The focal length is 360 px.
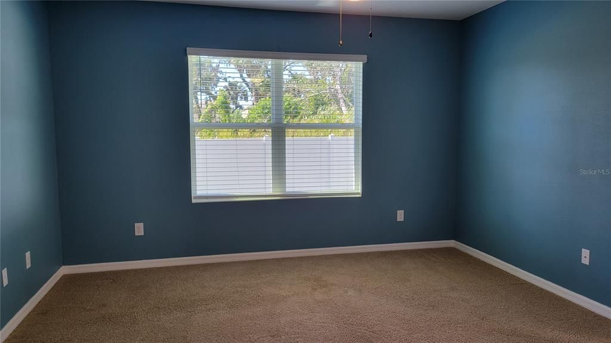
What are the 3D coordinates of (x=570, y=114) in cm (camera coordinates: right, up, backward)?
(193, 41, -264)

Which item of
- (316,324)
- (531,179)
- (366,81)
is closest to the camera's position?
(316,324)

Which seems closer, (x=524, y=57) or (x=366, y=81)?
(x=524, y=57)

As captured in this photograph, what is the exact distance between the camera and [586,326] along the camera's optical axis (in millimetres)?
2322

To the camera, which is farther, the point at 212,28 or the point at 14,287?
the point at 212,28

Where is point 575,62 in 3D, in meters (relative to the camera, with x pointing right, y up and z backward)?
(1.93, 0.78, -2.60)

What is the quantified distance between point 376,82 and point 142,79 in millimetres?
2203

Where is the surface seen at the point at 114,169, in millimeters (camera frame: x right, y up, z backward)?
(-1705, 16, -3250)

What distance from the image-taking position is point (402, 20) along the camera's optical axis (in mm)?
3660

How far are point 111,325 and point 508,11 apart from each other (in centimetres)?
394

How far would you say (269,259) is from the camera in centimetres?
355

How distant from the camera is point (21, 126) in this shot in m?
2.53

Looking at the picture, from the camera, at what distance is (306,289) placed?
9.47 feet

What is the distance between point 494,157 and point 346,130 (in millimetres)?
1419

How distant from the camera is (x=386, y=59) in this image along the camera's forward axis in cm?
367

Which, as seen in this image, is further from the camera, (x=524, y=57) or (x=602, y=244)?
(x=524, y=57)

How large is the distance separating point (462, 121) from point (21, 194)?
3.90 metres

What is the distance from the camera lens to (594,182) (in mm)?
2510

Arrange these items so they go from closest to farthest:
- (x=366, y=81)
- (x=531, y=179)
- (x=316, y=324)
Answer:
(x=316, y=324) < (x=531, y=179) < (x=366, y=81)

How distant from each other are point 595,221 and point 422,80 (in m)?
1.96

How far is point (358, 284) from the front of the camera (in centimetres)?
296

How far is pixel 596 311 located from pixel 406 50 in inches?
106

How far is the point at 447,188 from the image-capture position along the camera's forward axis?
393 cm
